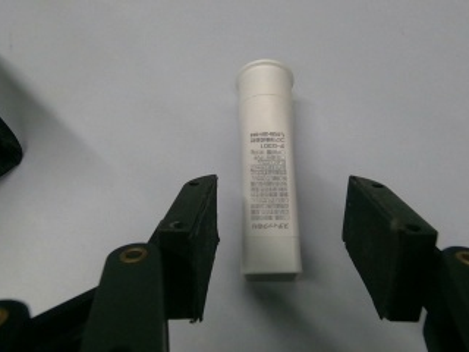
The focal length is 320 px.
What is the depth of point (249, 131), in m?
0.124
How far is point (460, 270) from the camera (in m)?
0.061
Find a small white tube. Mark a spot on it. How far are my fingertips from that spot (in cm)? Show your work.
Where the fingertips would meet: at (275, 194), depth ≈ 11.2 cm
Small white tube: at (270, 169), depth ≈ 11.6 cm
Ahead = object depth - fingertip depth = 11.6 - 11.2 = 0.4 cm
Right of the fingertips ≈ -0.1 cm
Down from the fingertips ≈ -0.9 cm
Distance = sqrt(ahead^2 + right^2 + down^2) = sqrt(0.4^2 + (-0.1)^2 + (-0.9)^2) = 1.0 cm
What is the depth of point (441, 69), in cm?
16.6
